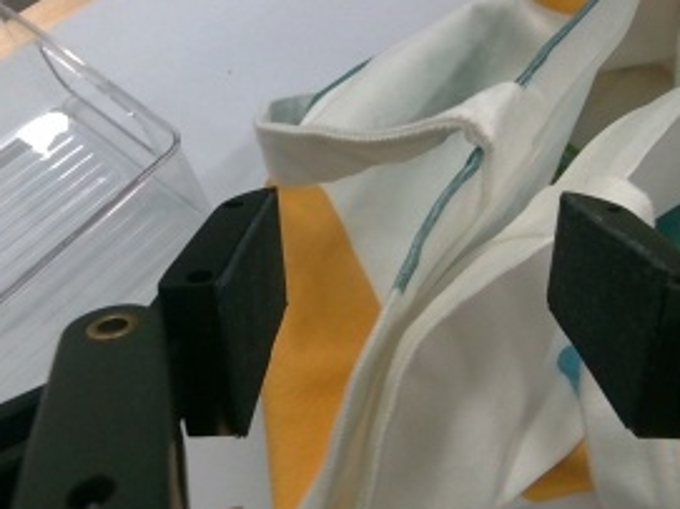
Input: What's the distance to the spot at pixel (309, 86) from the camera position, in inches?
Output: 13.5 inches.
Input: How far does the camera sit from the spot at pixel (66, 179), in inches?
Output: 12.6 inches.
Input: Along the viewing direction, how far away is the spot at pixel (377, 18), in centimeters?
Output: 36.9 centimeters.
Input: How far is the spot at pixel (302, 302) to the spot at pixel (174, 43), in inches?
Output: 8.6 inches.
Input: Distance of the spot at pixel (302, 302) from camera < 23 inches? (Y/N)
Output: Y.
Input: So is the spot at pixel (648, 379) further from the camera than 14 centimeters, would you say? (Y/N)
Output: N.
